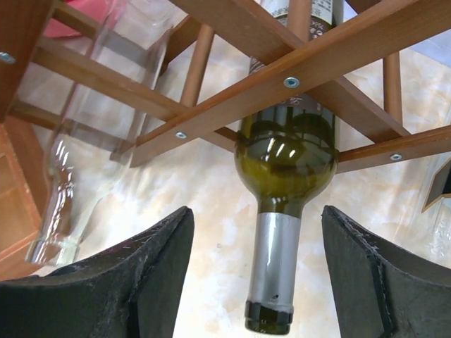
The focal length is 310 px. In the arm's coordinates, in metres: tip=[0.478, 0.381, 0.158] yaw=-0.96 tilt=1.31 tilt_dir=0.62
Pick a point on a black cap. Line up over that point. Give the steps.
Black cap: at (267, 320)
Where the gripper would land: (260, 234)
Gap right in the picture ≈ 0.004 m
Gap up in the picture ≈ -0.048 m
Picture right, in the arm's axes = (cos(yaw), sin(yaw)) = (cos(-0.96), sin(-0.96)) = (0.574, -0.819)
Picture up, in the arm's axes = (-sin(yaw), cos(yaw)) = (0.819, 0.574)
Move = gap right * picture right + gap up * picture up = 0.004 * (0.574, -0.819) + (-0.048) * (0.819, 0.574) = (-0.037, -0.031) m
Goal = tip + move = (0.478, 0.381) + (-0.037, -0.031) = (0.441, 0.350) m
Length of the move = sqrt((-0.037)^2 + (-0.031)^2) = 0.048 m
Lined up to begin with (within 0.02 m)? 0.048 >= 0.02, so no
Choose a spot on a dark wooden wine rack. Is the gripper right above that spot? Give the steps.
Dark wooden wine rack: at (394, 24)
Where the gripper would land: (260, 234)
Gap right in the picture ≈ 0.050 m
Gap up in the picture ≈ 0.049 m
Picture right, in the arm's axes = (cos(yaw), sin(yaw)) = (cos(-0.96), sin(-0.96)) = (0.574, -0.819)
Picture up, in the arm's axes = (-sin(yaw), cos(yaw)) = (0.819, 0.574)
Move = gap right * picture right + gap up * picture up = 0.050 * (0.574, -0.819) + 0.049 * (0.819, 0.574) = (0.069, -0.013) m
Goal = tip + move = (0.478, 0.381) + (0.069, -0.013) = (0.547, 0.368) m
Length of the move = sqrt(0.069^2 + (-0.013)^2) = 0.070 m
Lined up (within 0.02 m)? 0.070 >= 0.02, so no
